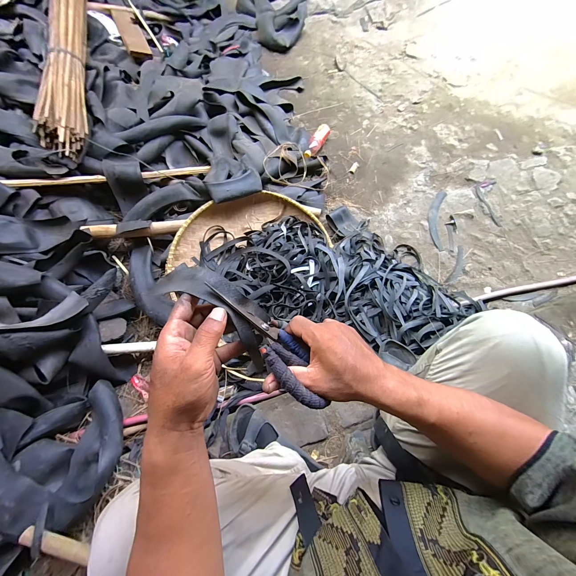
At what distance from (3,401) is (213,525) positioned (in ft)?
2.30

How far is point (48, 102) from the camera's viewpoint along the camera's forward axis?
782 mm

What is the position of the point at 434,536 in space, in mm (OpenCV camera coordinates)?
(157, 266, 274)

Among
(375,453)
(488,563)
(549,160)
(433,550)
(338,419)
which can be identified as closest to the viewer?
(488,563)

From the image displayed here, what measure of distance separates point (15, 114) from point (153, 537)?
4.035 ft

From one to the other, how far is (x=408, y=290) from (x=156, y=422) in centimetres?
76.7

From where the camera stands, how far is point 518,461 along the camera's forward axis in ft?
0.87

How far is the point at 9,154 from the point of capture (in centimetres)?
77.8

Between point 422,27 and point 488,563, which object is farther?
point 422,27

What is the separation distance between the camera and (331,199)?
1047 mm

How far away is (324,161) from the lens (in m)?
1.05

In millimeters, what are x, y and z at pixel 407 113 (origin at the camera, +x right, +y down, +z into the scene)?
(538, -787, 1152)

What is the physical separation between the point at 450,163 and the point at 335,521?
1247mm

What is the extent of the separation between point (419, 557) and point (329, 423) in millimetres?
436

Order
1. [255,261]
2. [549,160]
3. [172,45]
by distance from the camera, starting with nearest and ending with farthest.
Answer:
[255,261] < [549,160] < [172,45]

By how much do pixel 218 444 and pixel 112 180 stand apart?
87.9 centimetres

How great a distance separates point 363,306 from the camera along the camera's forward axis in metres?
0.81

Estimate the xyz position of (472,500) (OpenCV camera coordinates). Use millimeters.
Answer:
(222, 255, 307)

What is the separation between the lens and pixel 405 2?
4.262ft

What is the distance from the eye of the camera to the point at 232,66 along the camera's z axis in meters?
1.13

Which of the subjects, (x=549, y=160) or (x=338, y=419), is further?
(x=549, y=160)

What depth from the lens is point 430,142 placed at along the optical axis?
1094 millimetres

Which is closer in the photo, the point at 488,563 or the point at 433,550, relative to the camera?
the point at 488,563
